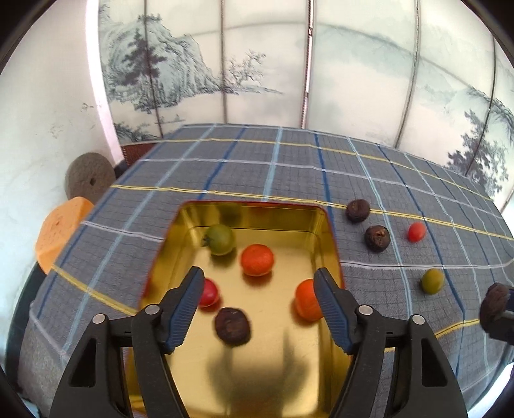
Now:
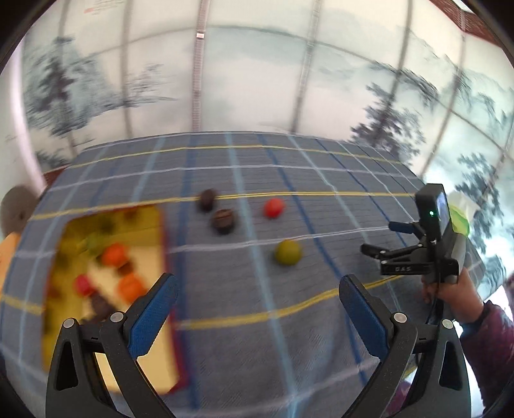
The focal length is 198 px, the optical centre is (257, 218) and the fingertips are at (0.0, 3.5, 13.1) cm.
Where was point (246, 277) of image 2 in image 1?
[399, 302]
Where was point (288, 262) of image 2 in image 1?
[431, 291]
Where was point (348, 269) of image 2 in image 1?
[466, 304]
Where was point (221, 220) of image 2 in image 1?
[379, 238]
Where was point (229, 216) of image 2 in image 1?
[386, 234]
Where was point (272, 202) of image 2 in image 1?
[417, 226]
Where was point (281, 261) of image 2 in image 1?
[426, 289]
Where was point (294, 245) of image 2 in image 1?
[439, 274]
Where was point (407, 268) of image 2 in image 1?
out of view
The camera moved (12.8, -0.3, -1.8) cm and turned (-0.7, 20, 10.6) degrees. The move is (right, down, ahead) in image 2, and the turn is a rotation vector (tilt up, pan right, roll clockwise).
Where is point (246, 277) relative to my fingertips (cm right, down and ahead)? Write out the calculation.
Same point in image 1: (399, 302)
Lens distortion: too large to triangulate
Depth ≈ 24.7 cm
Right of the camera ≈ -1.4 cm
Down from the camera ≈ 7.7 cm
From the fingertips = (right, down, depth) − fingertips = (-1.4, 7.7, 24.7) − (0.0, 3.5, 13.1) = (-1.4, 4.2, 11.6) cm
Between the fingers? no
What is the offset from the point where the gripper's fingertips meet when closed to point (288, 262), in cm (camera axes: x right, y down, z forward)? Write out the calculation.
Same point in image 1: (431, 291)
Lens distortion: too large to triangulate
Depth ≈ 25.2 cm
Right of the camera ≈ 4.1 cm
Down from the camera ≈ 5.8 cm
From the fingertips = (right, down, depth) − fingertips = (4.1, 5.8, 25.2) − (0.0, 3.5, 13.1) = (4.1, 2.3, 12.1) cm
Between the fingers? no
